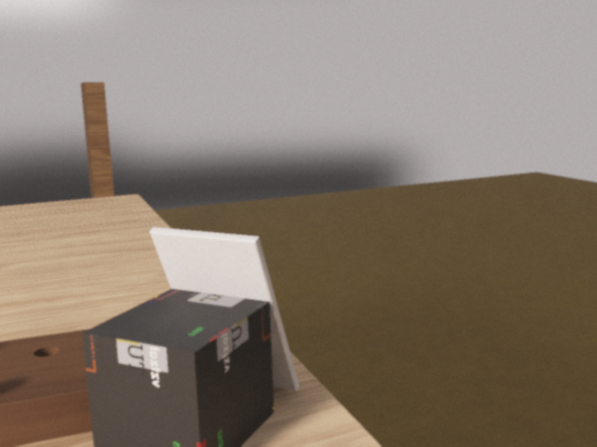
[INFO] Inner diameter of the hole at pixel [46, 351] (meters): 0.012
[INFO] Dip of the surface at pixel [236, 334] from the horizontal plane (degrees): 90
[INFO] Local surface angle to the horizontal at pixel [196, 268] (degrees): 68
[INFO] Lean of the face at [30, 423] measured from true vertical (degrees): 0
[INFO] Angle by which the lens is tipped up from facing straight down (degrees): 77
